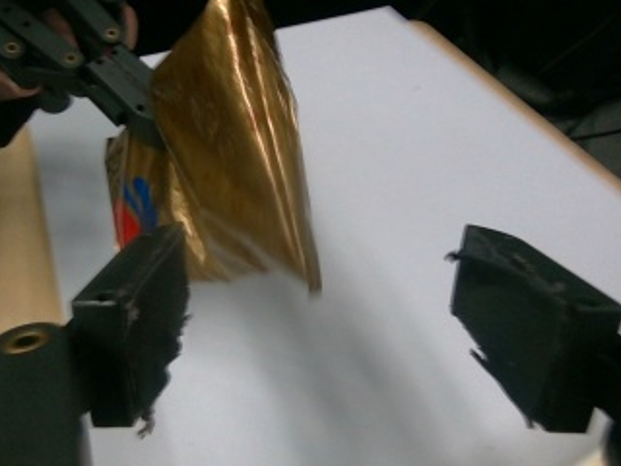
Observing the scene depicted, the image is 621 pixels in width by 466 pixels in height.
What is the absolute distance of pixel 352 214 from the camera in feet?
1.250

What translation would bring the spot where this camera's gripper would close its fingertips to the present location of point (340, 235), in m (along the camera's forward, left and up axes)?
(0.252, -0.025, 0.004)

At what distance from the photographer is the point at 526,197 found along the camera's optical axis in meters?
0.413

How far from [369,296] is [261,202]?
235mm

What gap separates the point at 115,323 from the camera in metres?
0.066

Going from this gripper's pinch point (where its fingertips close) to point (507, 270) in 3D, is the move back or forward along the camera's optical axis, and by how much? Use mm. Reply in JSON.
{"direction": "back", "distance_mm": 30}

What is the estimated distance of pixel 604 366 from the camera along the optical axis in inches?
2.77

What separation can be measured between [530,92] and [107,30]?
5.102 ft

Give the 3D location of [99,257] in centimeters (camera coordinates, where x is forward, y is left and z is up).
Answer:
(33.0, 17.1, -2.0)

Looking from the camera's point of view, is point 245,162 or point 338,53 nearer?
point 245,162

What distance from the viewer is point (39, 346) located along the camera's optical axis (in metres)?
0.061

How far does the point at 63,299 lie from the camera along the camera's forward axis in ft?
0.996

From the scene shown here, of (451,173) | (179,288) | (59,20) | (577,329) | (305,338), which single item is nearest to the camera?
(577,329)

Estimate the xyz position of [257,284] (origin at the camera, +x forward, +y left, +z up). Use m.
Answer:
(0.328, 0.042, -0.040)

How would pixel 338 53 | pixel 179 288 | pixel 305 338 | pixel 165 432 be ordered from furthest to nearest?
pixel 338 53, pixel 305 338, pixel 165 432, pixel 179 288

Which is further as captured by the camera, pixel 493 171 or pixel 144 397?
pixel 493 171

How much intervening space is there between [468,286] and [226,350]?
0.231 meters

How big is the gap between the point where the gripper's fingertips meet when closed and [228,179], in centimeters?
3.4

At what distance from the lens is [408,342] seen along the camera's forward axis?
31.2cm

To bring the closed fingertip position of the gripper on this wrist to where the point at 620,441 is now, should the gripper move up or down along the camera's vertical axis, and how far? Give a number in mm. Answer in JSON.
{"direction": "down", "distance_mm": 25}

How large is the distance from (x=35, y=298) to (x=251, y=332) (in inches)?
6.75

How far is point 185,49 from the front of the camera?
123 millimetres

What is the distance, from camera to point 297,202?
0.349 feet

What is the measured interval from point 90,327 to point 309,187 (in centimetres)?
33.6

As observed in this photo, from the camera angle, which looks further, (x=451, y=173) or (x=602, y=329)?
(x=451, y=173)

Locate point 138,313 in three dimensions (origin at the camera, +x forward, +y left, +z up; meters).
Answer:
(0.071, 0.030, -0.014)

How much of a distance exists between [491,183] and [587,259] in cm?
10.3
